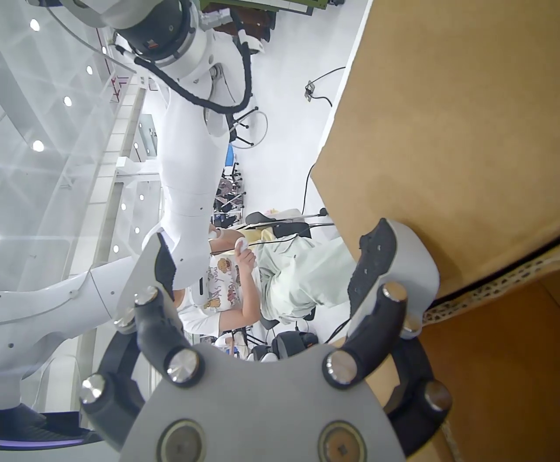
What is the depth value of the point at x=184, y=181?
approx. 11.4 in
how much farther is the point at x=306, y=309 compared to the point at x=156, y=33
approx. 22.3 in
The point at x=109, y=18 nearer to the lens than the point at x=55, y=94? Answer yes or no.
yes
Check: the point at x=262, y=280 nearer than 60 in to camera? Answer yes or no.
yes
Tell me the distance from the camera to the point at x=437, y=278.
approx. 2.9 in
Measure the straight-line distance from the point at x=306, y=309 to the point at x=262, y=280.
approx. 10.2 in
